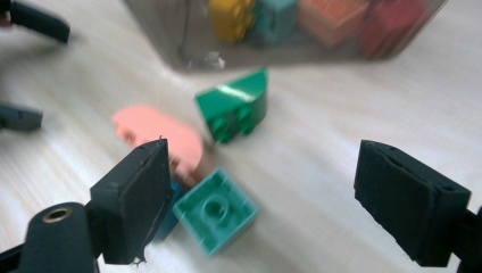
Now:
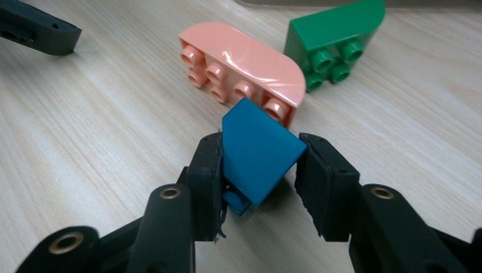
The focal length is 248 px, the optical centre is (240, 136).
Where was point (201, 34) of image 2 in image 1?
[127, 114]
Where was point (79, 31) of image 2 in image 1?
[40, 116]
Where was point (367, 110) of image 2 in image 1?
[272, 156]
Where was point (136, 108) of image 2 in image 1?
[89, 170]
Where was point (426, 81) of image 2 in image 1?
[323, 125]
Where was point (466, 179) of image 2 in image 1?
[348, 207]
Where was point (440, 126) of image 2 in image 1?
[331, 164]
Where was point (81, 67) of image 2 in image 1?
[47, 139]
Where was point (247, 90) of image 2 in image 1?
hidden
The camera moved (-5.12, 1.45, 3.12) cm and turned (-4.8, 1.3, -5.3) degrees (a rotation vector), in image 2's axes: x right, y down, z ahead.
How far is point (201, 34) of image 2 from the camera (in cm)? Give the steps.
In image 1: (127, 114)
Lens distortion: small
Corrected for the turn = (127, 114) rotated by (4.8, -1.3, 5.3) degrees = (122, 82)
Disparity in x = 122 - 201 = -79 px
Pixels from centre = 122 - 240 = -118 px
Depth = (focal length * move right - pixels from centre * move ahead) / disparity = (248 * (-5.12) - (-118) * 3.12) / (-79) = (-1269.76 - (-368.16)) / (-79) = -901.6 / (-79) = 11.4 cm
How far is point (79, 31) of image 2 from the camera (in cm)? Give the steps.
In image 1: (40, 116)
Lens distortion: small
Corrected for the turn = (40, 116) rotated by (4.8, -1.3, 5.3) degrees = (31, 75)
Disparity in x = 31 - 79 = -48 px
Pixels from centre = 31 - 240 = -209 px
Depth = (focal length * move right - pixels from centre * move ahead) / disparity = (248 * (-5.12) - (-209) * 3.12) / (-48) = (-1269.76 - (-652.08)) / (-48) = -617.68 / (-48) = 12.9 cm
